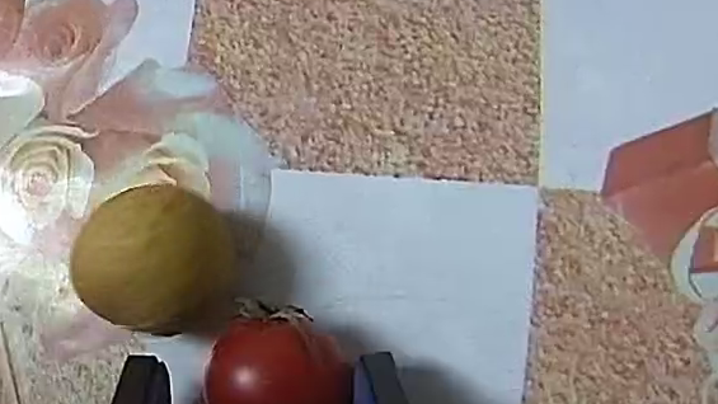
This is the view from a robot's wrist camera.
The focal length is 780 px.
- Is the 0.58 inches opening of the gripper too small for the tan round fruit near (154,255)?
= Yep.
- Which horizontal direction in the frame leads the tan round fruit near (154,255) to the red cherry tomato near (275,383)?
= right
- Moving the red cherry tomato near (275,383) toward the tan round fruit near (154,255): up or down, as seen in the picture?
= up
